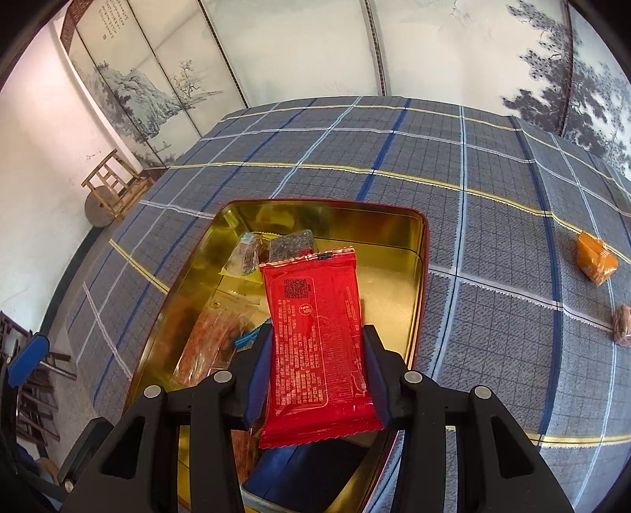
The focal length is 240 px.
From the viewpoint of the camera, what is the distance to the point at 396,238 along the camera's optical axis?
17.5 cm

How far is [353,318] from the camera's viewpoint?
11.6cm

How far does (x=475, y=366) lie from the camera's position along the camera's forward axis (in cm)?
12.7

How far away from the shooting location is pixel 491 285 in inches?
6.01

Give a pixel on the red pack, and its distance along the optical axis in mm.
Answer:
(316, 336), 112 mm

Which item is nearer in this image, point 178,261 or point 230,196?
point 178,261

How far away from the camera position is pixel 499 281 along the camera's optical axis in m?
0.152

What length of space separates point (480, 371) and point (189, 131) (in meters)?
1.392

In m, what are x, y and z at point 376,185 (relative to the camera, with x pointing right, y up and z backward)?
(0.063, 0.086, -0.238)

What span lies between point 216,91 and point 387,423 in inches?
40.63

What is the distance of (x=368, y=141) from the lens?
0.291 metres

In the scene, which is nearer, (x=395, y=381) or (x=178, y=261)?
(x=395, y=381)

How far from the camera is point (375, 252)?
7.59 inches

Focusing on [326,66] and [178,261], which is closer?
[178,261]

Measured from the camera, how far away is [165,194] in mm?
369

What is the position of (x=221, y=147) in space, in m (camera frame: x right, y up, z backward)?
(-0.185, 0.234, -0.408)

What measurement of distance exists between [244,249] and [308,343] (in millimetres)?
117

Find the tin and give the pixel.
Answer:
[418,253]

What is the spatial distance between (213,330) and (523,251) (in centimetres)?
26.8
